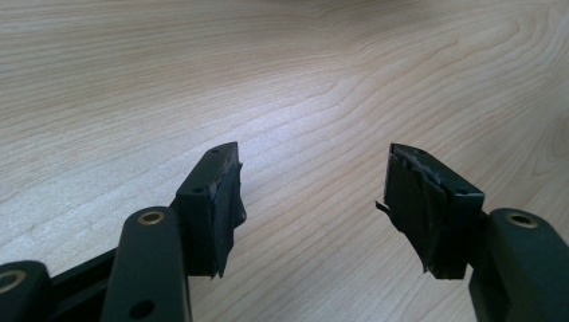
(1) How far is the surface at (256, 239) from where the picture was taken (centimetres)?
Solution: About 13.1 cm
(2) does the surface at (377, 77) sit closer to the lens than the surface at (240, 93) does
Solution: No
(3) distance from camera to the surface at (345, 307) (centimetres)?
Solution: About 13.6 cm
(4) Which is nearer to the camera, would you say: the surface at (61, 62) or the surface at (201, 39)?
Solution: The surface at (61, 62)
